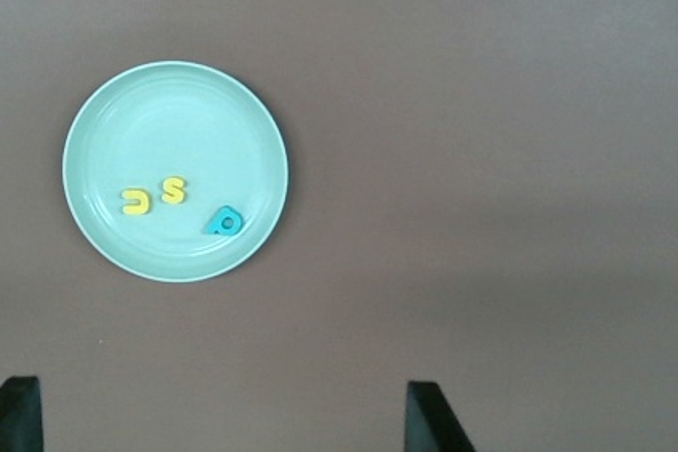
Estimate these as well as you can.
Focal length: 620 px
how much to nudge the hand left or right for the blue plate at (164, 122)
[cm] Left: 8.1 centimetres
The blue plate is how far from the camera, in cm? 56.0 centimetres
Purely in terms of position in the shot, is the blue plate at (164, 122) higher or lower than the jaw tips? Higher
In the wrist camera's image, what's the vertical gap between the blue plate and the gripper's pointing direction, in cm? Up: 5.5 centimetres
